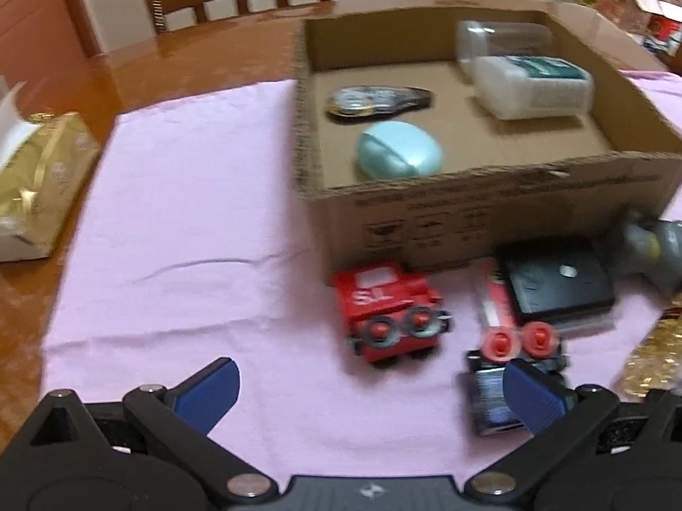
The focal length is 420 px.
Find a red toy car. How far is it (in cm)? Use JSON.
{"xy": [393, 313], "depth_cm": 20.6}
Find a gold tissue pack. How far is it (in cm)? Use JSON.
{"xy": [18, 222], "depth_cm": 23.1}
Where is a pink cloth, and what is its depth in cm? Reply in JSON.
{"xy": [191, 263], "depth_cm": 25.6}
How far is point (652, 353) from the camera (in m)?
0.178
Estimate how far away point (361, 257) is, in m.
0.223
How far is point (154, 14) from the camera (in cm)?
61.3
